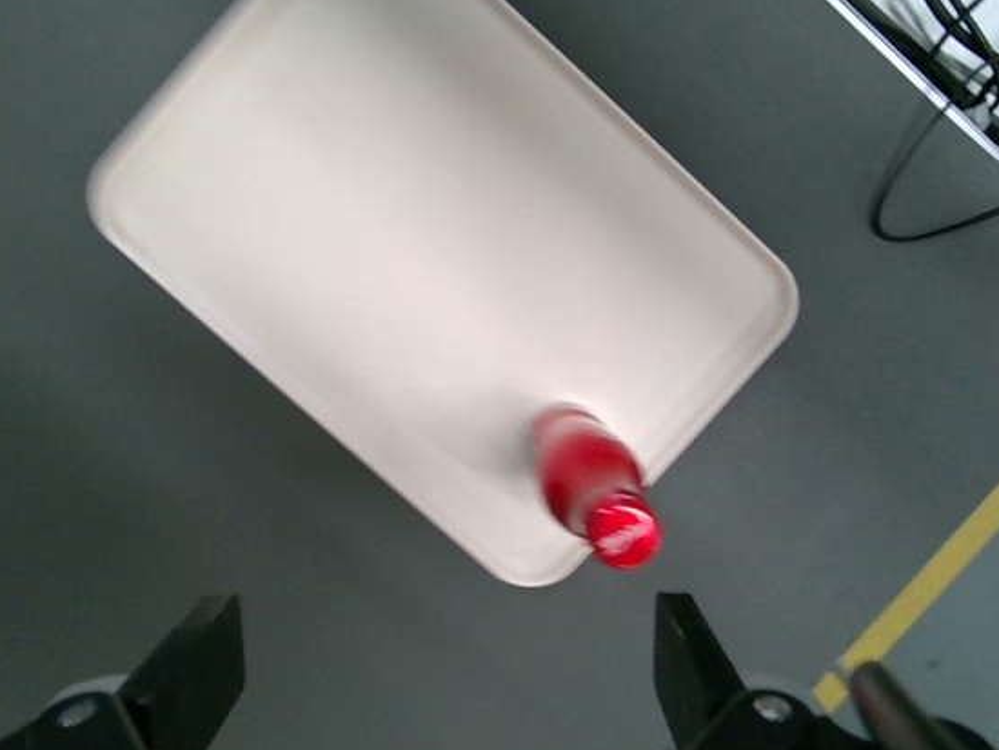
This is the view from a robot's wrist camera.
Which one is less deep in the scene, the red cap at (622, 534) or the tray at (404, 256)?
red cap
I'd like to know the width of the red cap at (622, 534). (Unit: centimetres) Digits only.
3.2
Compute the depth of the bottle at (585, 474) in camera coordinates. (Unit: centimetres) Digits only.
33.2
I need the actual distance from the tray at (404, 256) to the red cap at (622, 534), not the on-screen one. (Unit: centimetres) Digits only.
21.8
